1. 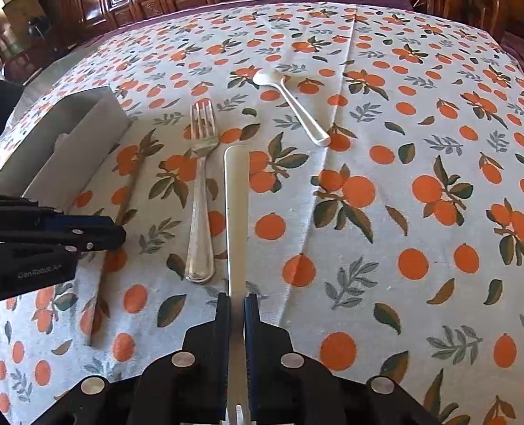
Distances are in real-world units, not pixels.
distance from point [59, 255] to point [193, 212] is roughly 11 cm
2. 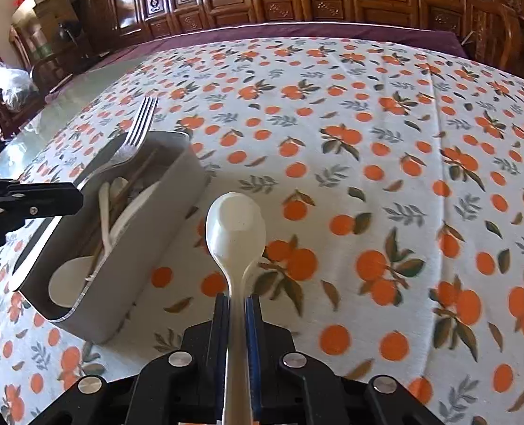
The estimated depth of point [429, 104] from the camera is 33 cm.
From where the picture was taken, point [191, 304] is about 21 cm away.
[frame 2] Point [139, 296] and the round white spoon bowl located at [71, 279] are 7 cm apart.
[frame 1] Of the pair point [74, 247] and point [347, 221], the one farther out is point [347, 221].
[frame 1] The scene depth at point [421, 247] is 17 cm.
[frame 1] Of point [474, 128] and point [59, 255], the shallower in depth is point [59, 255].
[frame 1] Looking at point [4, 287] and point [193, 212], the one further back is point [193, 212].
